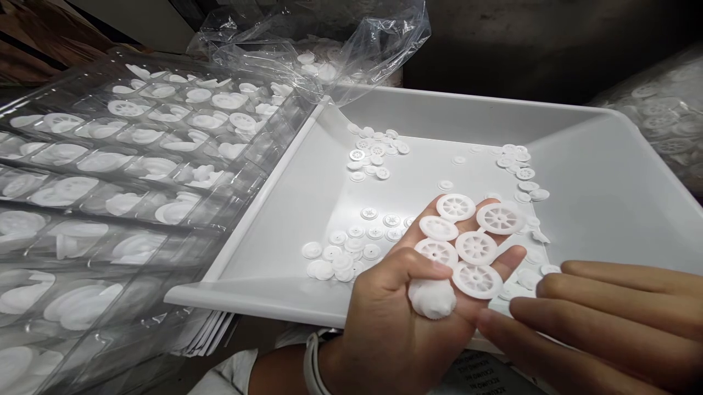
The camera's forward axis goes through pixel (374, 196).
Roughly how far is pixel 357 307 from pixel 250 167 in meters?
0.221

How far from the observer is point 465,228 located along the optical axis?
0.424 feet

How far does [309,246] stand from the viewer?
23.2 cm

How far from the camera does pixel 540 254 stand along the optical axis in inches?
10.18

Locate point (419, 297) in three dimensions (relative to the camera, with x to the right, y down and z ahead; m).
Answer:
(0.025, 0.075, 0.099)

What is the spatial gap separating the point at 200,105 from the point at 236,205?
0.189 metres

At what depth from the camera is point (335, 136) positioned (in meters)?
0.310

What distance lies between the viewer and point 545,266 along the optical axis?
24.7 cm

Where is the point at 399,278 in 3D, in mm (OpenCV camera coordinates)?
(13, 55, 89)

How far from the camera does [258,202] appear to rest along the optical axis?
0.197 m

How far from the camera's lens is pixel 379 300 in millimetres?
85

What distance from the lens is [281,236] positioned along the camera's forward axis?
0.210 meters

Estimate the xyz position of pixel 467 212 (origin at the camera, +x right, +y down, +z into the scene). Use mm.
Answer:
(70, 15, 133)

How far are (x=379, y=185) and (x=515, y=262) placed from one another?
0.225m

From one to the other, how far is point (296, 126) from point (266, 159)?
3.29 inches

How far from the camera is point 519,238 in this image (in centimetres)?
26.6
